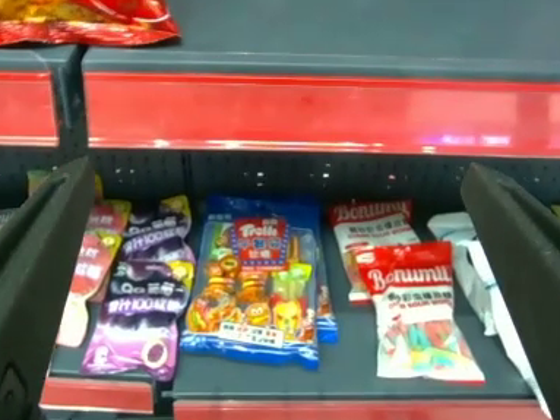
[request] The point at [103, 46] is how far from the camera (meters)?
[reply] 0.252
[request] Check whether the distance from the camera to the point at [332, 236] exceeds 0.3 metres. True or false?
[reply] True.
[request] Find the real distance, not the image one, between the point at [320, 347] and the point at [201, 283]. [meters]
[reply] 0.155
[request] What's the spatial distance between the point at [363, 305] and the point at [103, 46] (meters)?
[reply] 0.441
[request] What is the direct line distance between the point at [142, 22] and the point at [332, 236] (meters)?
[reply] 0.444
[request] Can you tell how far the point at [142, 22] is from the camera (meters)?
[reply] 0.249
